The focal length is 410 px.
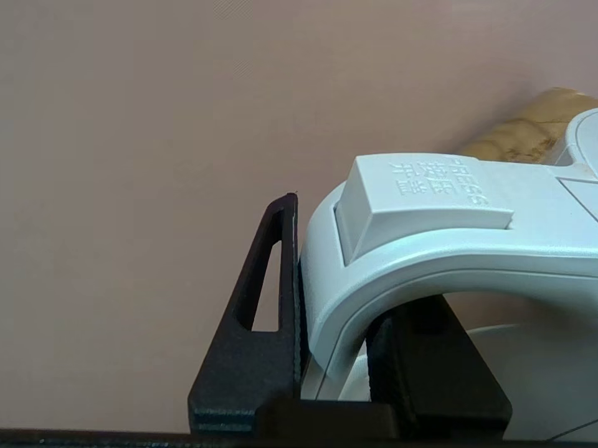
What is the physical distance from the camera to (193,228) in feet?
1.01

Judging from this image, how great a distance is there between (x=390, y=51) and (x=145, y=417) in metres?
0.43

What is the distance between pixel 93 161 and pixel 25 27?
7.9 centimetres

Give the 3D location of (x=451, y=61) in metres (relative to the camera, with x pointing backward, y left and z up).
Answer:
(-0.287, -0.107, 0.113)

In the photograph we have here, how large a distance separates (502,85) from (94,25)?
0.915ft

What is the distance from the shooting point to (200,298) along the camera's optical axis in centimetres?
35.4

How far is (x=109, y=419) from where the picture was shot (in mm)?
420

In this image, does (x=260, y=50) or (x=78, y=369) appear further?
(x=78, y=369)

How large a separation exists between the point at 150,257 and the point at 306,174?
0.14 m

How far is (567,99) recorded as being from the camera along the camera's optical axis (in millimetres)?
279

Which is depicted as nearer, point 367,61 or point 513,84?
point 367,61

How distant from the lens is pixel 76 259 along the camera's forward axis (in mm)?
296

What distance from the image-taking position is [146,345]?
0.37m

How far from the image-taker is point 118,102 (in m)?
0.24

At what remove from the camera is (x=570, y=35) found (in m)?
0.30

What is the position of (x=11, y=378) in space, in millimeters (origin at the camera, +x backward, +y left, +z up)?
(-349, 250, -135)

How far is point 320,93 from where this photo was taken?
273 mm

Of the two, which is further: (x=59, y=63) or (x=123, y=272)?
(x=123, y=272)

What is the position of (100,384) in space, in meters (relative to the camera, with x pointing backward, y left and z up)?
(-0.383, 0.188, -0.153)

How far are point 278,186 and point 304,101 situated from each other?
0.07m

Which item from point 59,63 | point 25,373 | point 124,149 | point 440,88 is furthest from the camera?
point 25,373

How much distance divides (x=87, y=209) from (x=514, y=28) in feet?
1.05

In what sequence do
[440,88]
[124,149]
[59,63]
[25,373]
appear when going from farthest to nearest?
1. [25,373]
2. [440,88]
3. [124,149]
4. [59,63]
